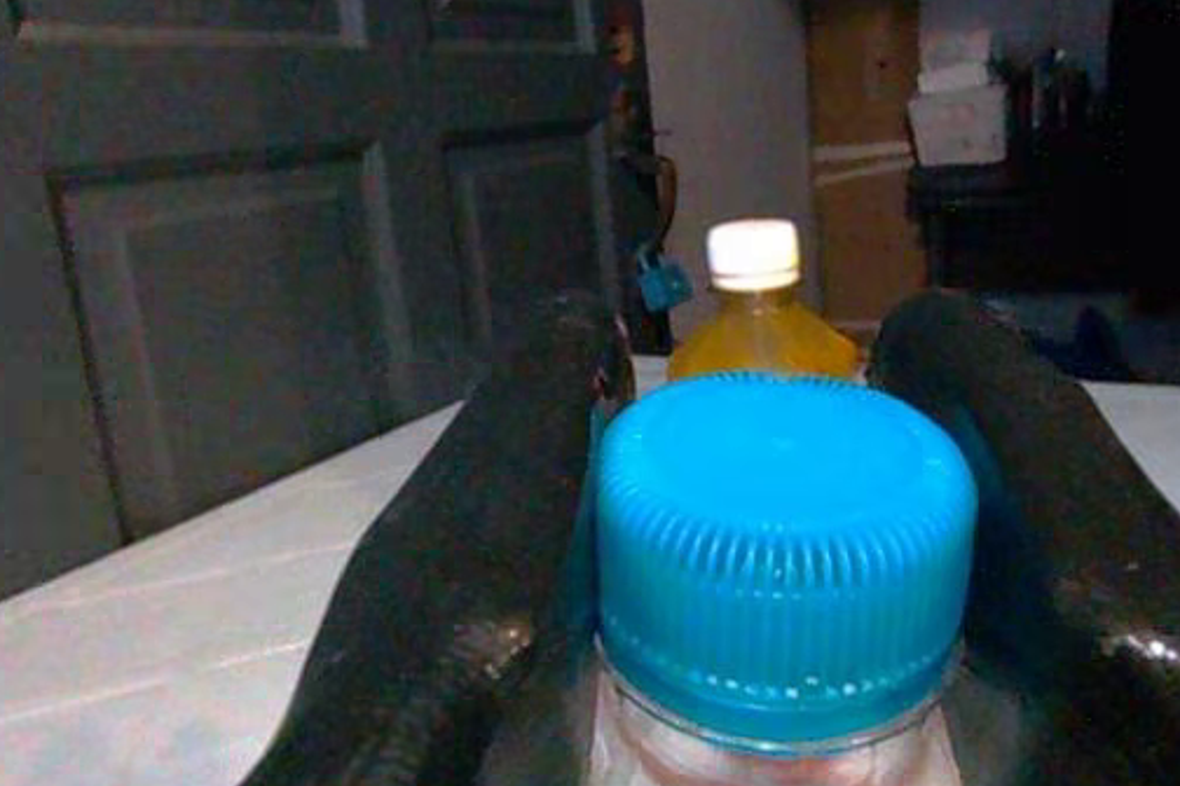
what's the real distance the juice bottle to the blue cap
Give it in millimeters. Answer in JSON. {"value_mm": 250}
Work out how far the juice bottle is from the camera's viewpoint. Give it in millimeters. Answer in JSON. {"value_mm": 311}
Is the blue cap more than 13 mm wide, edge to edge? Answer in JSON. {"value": true}
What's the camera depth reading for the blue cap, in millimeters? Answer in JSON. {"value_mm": 62}
